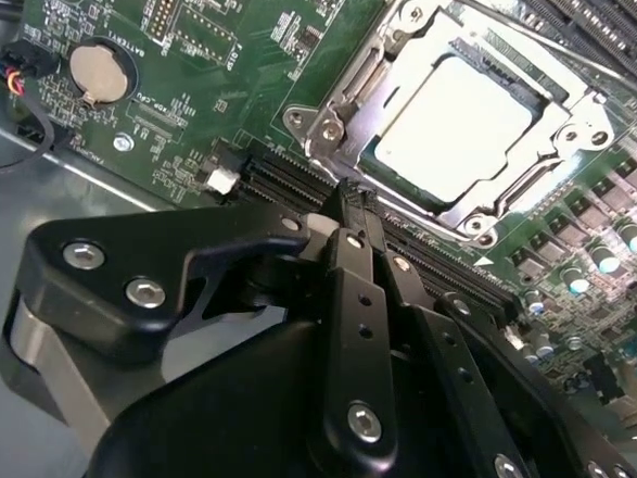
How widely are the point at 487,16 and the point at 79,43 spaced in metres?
0.134

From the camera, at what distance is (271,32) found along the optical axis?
0.141 meters

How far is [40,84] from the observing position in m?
0.158

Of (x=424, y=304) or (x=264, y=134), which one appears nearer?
(x=424, y=304)

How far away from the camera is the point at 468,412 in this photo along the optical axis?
7.3cm

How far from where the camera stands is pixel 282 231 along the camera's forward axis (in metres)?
0.107

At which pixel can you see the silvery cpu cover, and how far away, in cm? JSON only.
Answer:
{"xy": [352, 79], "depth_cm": 14.3}

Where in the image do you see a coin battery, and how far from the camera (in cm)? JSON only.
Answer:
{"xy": [99, 73], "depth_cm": 14.8}

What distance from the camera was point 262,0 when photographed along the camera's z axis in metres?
0.136

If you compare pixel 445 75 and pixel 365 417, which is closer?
pixel 365 417

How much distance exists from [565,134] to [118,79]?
15.6cm

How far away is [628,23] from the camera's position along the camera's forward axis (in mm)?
129

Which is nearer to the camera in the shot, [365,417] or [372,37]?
[365,417]

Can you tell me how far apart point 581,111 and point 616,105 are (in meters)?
0.013

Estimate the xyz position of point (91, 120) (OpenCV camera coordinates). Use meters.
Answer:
(-0.088, -0.046, 0.165)

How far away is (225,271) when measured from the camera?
9.6cm

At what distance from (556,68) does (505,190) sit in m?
0.046

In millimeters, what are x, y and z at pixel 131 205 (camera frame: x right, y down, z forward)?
(-77, -14, 177)

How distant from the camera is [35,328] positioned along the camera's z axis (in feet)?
0.230
